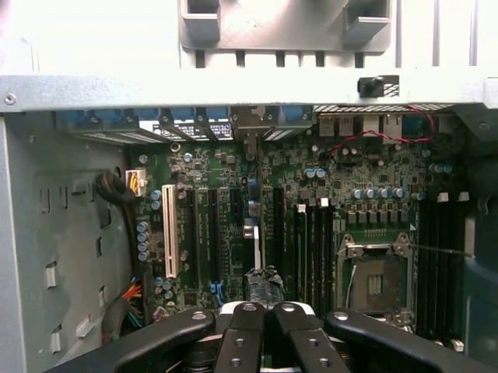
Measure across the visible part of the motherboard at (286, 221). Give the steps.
Real span ≈ 27.5 cm
Edges: (137, 221), (420, 221)
Span in the image = 420 - 137 = 283 px
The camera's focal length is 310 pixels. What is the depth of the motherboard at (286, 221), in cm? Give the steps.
Distance from the camera = focal length · real span / span in the image = 310 · 27.5 / 283 = 30.1 cm
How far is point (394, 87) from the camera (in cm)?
14.1
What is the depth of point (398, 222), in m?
0.299
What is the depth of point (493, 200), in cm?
27.1
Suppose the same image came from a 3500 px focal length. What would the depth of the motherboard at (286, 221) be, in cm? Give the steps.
Distance from the camera = focal length · real span / span in the image = 3500 · 27.5 / 283 = 340.1 cm
